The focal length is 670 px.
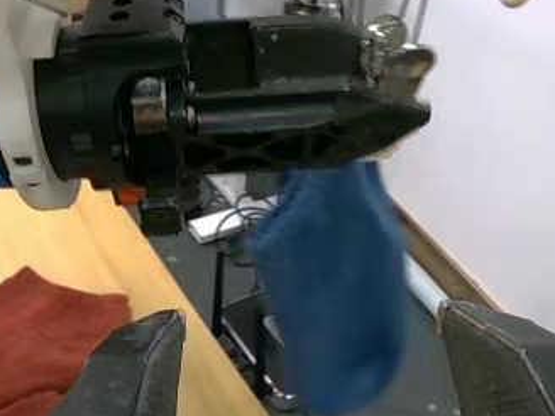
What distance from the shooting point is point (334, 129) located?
0.208 metres

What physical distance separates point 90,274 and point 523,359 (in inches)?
15.13

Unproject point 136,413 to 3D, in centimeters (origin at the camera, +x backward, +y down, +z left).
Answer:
(-6.9, 2.2, 1.5)

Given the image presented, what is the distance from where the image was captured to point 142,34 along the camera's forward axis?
19.5cm

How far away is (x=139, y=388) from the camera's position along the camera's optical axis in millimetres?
73

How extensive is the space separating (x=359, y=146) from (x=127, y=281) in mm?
254

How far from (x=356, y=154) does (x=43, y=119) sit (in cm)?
9.8

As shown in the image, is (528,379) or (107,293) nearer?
(528,379)

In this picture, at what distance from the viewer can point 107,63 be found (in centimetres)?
19.3

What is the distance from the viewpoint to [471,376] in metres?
0.092

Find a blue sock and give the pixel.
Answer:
(334, 284)

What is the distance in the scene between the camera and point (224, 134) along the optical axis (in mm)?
203

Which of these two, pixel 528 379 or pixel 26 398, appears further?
pixel 26 398

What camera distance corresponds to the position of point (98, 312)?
0.395 metres

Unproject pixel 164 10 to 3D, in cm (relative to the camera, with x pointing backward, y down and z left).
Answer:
(-20.4, -6.0, 3.4)

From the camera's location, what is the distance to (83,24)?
19.8cm

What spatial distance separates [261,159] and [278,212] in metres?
0.074
